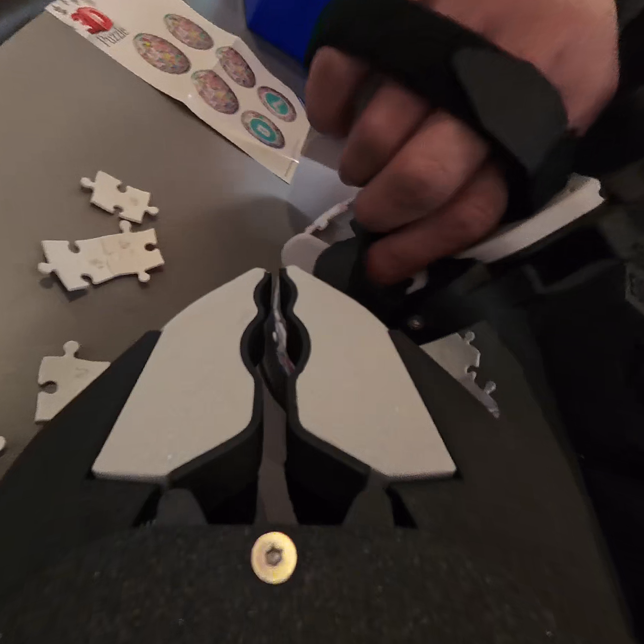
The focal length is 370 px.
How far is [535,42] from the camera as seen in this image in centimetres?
10.4

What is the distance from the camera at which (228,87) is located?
313mm

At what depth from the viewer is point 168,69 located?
27.3 centimetres

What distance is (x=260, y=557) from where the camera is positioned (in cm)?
5.2

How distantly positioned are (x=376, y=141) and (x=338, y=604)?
11.3 cm

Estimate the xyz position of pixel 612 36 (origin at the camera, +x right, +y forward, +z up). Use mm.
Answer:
(83, 113, 83)

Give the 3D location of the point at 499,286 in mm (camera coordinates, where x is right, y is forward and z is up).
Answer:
(52, 118, 11)

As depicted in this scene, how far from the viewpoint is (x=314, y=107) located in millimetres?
129

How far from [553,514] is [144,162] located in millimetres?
256

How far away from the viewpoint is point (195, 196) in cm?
23.9

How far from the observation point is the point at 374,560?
0.052 metres

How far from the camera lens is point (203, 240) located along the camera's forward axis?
228 mm

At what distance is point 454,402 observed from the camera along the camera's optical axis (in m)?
0.081

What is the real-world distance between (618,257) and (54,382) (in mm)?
201

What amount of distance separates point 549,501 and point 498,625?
24 mm

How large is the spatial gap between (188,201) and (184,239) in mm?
33

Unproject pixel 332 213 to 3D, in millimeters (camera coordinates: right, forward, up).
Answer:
(4, 189, 57)

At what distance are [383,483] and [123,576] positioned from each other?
4.0 centimetres
